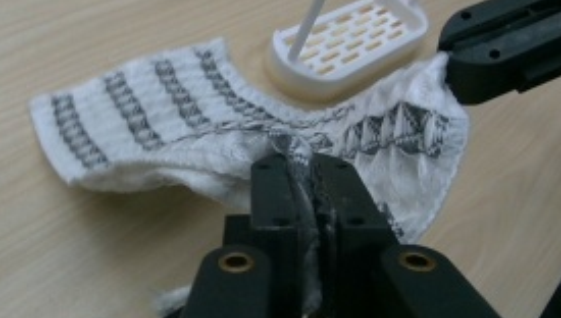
(1) Which is closer to the camera if you compare the point at (404, 3) and the point at (111, 249)?
Solution: The point at (111, 249) is closer to the camera.
(2) Compute the depth of the point at (98, 292) in camera coordinates.
Solution: Somewhere near 21.9 cm.
(3) Depth reading at the point at (143, 223)?
Solution: 24.6 cm, roughly.
(4) What is the direct line distance between the point at (404, 3) and the point at (98, 292)?
Solution: ~34.3 cm
(5) From the camera's point of view, which is nearer: the point at (378, 45) or the point at (472, 249)?
Solution: Pretty sure it's the point at (472, 249).
